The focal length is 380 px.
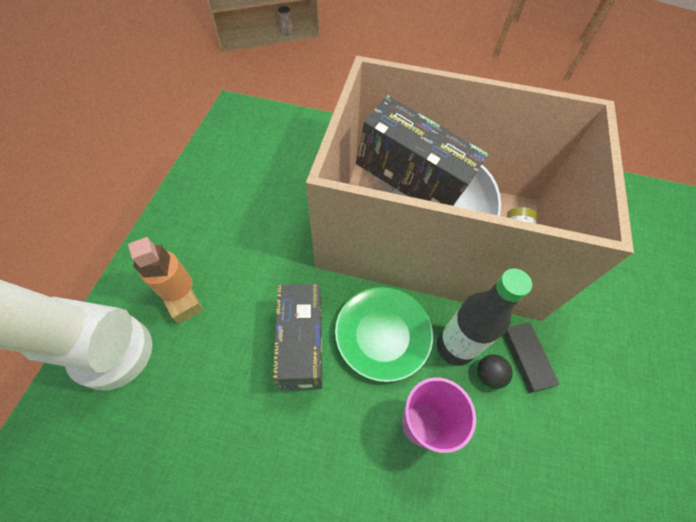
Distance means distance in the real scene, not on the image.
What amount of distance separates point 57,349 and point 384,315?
42.7cm

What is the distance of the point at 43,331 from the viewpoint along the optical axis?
402 millimetres

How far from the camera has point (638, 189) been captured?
756mm

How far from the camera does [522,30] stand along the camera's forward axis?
7.175 feet

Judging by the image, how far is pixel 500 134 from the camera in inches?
24.73

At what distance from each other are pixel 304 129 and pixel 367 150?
1.075ft

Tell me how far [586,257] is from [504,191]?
31.2 centimetres

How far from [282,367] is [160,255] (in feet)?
0.74

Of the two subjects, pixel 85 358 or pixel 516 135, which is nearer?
pixel 85 358

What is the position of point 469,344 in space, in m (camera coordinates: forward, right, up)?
(0.494, 0.157, -0.109)

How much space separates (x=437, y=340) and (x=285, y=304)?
24.3 cm

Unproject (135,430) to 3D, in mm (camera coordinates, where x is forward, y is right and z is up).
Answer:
(526, -293, -233)

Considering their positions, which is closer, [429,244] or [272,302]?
[429,244]

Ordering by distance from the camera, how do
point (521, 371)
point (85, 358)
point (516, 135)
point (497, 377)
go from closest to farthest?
point (85, 358) → point (497, 377) → point (521, 371) → point (516, 135)

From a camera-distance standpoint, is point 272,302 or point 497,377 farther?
point 272,302

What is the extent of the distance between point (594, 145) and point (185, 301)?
0.65 meters

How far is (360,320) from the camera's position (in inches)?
23.86

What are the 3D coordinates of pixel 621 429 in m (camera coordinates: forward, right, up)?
(0.541, 0.387, -0.238)

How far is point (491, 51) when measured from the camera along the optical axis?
208.0 centimetres

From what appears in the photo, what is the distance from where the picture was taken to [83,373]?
527mm

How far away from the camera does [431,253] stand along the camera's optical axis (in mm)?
527

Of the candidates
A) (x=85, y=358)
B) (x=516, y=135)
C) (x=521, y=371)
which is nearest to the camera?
(x=85, y=358)

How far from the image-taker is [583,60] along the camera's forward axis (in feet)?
6.76
